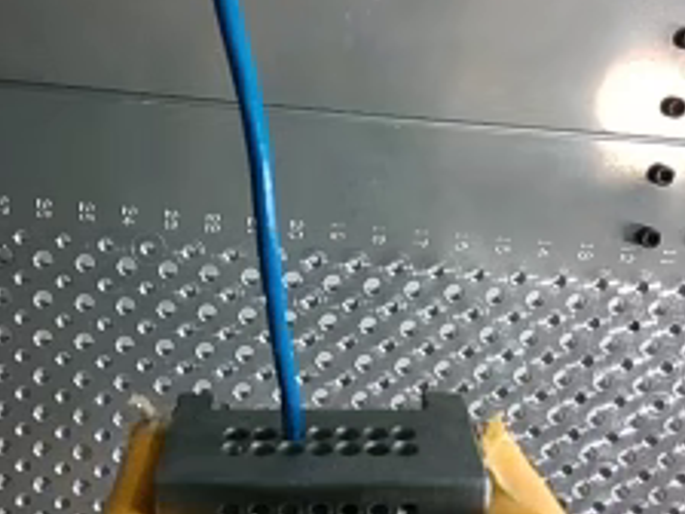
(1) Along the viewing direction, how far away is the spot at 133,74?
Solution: approx. 42.1 centimetres
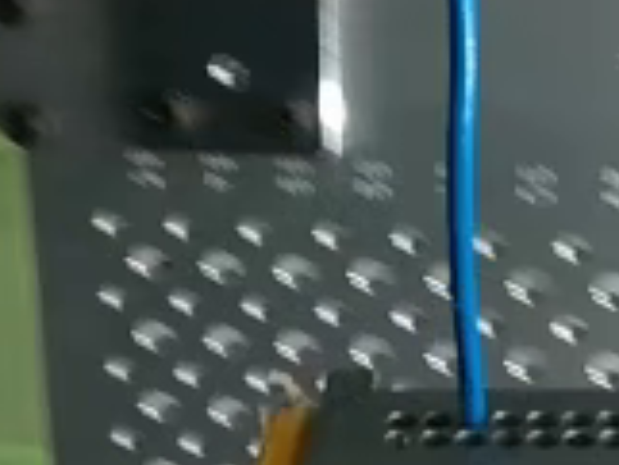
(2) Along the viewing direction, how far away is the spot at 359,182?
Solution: approx. 27.9 centimetres
